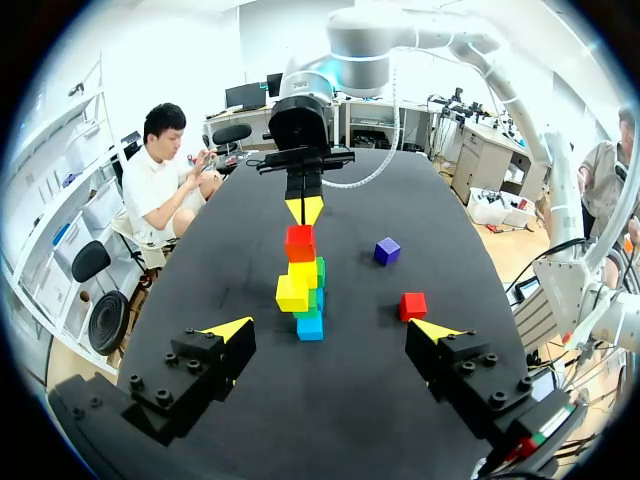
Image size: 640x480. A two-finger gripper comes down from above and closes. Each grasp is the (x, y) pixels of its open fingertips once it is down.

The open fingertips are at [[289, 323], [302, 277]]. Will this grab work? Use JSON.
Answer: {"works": false, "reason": "finger_hits_object"}

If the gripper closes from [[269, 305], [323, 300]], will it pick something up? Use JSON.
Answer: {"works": true}

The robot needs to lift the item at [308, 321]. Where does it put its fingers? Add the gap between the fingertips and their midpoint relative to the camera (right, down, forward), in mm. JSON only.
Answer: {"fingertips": [[272, 266], [333, 266]], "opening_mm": 71, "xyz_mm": [-31, 26, 238]}

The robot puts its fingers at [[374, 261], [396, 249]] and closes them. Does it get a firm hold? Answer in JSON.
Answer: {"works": true}

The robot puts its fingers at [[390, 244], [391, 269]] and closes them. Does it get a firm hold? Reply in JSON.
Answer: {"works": true}

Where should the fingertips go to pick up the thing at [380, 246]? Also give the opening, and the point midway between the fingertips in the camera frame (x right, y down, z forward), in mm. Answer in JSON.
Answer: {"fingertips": [[379, 239], [398, 272]], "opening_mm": 80, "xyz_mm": [100, 18, 353]}

